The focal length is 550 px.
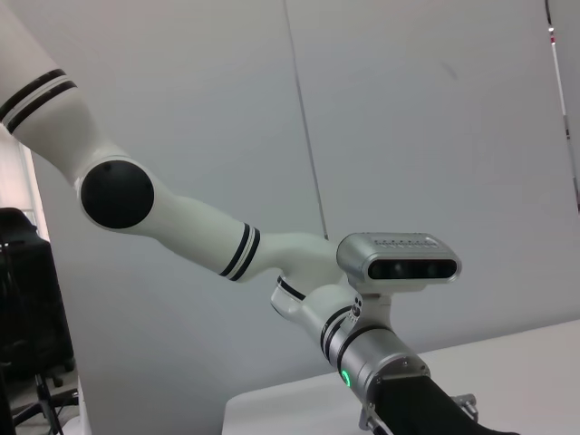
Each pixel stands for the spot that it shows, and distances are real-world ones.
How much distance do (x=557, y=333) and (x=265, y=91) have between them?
1.947 feet

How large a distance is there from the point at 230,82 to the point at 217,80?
2.1 centimetres

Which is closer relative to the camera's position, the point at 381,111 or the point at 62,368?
the point at 381,111

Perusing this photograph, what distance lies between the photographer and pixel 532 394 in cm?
66.7

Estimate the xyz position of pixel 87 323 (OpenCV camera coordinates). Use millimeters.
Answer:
(-325, 164, 862)

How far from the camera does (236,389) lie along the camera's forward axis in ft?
2.91

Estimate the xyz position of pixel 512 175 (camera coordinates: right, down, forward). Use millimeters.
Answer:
(356, -72, 909)

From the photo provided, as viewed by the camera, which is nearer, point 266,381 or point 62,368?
point 266,381

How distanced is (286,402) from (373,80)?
0.51 metres

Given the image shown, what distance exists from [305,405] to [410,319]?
24.2cm

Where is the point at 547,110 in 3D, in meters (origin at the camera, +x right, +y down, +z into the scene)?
(0.411, -0.178, 0.906)

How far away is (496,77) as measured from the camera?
2.940 feet

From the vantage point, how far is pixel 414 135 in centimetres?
89.1

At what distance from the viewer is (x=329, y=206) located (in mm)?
884

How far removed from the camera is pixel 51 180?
0.84m

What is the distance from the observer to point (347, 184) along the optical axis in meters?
0.89

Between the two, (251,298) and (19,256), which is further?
(19,256)

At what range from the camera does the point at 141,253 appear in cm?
86.2

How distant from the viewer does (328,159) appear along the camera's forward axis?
880 mm

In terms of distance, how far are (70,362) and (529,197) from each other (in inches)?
110.79
